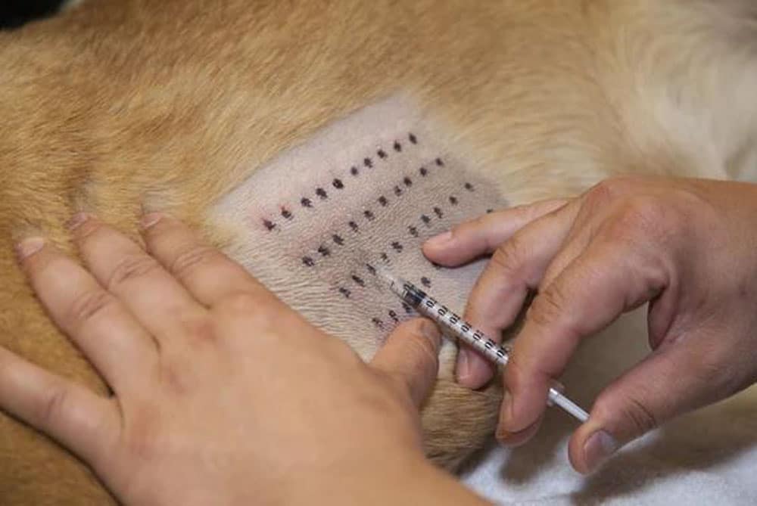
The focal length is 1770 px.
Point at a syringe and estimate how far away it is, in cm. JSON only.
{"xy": [468, 334], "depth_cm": 68.4}
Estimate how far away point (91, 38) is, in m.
0.72
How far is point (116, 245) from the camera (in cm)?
65.2
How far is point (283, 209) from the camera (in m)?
0.69
